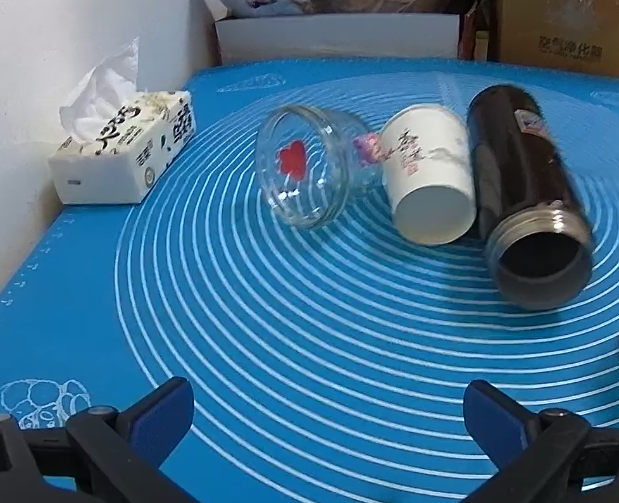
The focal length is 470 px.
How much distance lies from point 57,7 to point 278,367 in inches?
14.99

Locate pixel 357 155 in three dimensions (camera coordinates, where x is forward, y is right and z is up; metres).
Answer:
(0.284, 0.029, 0.059)

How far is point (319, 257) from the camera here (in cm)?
29.8

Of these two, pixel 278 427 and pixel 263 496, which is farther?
pixel 278 427

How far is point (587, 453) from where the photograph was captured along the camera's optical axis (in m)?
0.08

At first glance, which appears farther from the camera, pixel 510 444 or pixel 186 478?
pixel 186 478

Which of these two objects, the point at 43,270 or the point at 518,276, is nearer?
the point at 518,276

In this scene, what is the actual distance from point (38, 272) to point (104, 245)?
0.187 ft

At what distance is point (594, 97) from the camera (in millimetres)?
496

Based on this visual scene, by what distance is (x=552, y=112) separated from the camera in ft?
1.49

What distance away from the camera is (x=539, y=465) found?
0.07 meters

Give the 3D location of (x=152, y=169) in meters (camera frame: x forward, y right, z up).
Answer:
(0.380, -0.133, 0.069)

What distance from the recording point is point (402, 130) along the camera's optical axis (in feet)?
0.99

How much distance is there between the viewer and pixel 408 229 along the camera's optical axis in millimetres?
288

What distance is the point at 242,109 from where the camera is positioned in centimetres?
50.1

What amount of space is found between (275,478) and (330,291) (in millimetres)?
117

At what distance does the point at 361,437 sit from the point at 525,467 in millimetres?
136

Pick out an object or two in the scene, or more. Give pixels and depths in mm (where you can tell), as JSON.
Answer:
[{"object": "glass jar", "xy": [309, 167]}, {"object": "white paper cup", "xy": [430, 176], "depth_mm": 268}, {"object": "tissue box", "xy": [123, 151], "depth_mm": 342}, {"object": "black thermos", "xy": [528, 195], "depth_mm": 229}]
